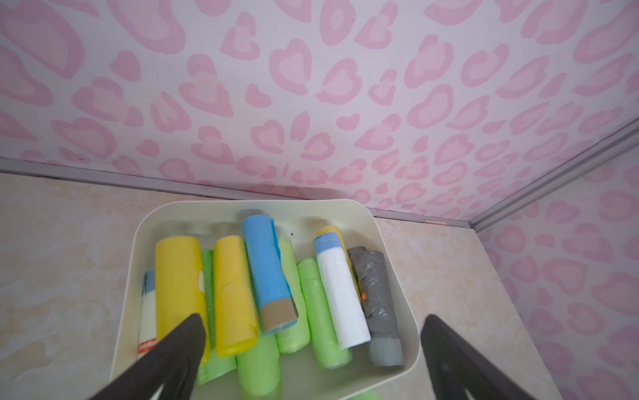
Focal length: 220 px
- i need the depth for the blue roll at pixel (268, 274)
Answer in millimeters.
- 287 millimeters.
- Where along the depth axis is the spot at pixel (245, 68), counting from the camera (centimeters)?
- 28.4 centimeters.
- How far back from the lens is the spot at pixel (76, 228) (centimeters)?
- 31.5 centimeters.
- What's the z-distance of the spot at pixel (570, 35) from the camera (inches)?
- 11.4 inches.
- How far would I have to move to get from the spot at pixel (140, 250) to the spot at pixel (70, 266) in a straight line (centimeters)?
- 10.9 centimeters.
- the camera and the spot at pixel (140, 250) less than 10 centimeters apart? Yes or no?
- No.
